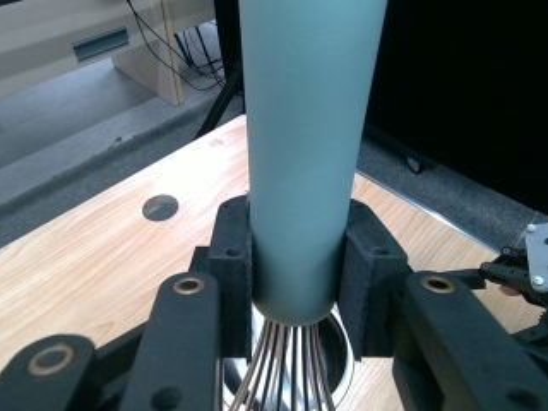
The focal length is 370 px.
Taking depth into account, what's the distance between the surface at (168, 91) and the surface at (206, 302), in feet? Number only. 5.8
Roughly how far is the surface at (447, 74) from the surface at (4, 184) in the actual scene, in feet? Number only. 5.1
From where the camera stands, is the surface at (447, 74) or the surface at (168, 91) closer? surface at (447, 74)
